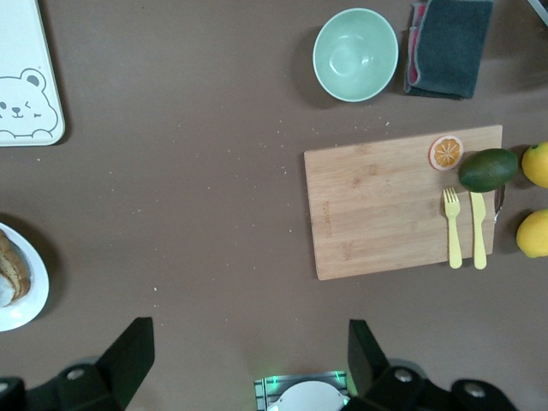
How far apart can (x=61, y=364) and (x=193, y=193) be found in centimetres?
45.4

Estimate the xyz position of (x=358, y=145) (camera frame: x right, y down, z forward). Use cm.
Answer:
(13.3, -10.0, 53.6)

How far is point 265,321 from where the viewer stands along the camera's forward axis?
64.7cm

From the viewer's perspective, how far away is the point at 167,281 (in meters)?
0.610

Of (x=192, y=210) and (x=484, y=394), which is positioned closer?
(x=484, y=394)

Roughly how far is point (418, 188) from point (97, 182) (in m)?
0.539

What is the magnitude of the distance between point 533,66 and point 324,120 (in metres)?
0.345

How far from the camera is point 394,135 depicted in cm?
54.7

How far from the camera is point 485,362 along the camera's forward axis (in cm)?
70.8

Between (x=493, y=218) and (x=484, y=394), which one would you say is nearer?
(x=484, y=394)

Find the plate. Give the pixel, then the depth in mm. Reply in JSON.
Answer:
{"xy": [30, 304], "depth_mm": 581}

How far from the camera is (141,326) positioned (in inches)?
5.40

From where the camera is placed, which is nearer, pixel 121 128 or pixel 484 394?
pixel 484 394

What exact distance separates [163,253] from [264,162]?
244 mm

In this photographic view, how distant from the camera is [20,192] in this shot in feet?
1.788

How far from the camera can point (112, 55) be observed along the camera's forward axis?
488 mm

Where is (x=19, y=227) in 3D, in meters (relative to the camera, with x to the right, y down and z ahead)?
(-0.441, 0.035, 0.563)

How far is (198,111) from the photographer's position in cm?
52.0
